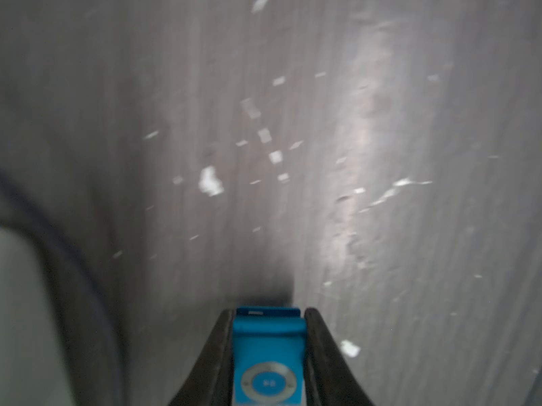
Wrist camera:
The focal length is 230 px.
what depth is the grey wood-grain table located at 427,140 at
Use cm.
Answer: About 9.6 centimeters from the camera.
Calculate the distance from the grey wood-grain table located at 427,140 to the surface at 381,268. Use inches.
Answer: Roughly 2.2 inches in a straight line.
